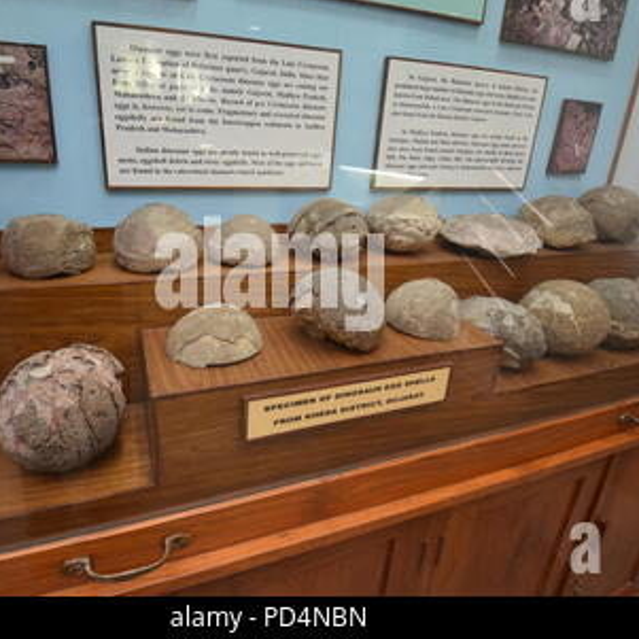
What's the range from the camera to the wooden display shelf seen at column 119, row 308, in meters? 0.751 meters
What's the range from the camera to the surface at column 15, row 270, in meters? 0.725 meters
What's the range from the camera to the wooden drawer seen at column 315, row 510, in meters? 0.716 meters
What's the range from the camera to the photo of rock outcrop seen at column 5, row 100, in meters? 0.749 meters
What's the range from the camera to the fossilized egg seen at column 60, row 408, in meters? 0.621 meters
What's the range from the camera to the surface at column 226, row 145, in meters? 0.878 meters
